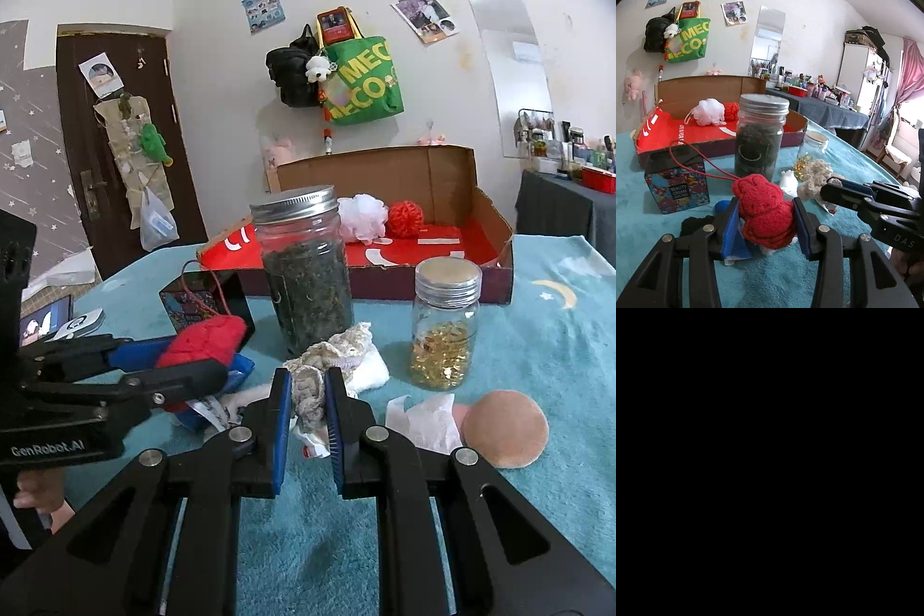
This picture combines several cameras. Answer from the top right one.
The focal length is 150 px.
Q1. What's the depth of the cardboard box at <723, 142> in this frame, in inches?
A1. The depth is 9.4 inches.

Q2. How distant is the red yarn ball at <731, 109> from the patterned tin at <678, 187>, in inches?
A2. 12.9 inches or so.

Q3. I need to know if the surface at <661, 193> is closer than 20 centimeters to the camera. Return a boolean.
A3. True

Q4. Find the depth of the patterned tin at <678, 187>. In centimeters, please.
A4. Maybe 13.2 centimeters.

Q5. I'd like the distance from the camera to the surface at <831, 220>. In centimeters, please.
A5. I'd say 17.6 centimeters.

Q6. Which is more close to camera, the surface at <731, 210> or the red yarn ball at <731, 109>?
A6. Going with the surface at <731, 210>.

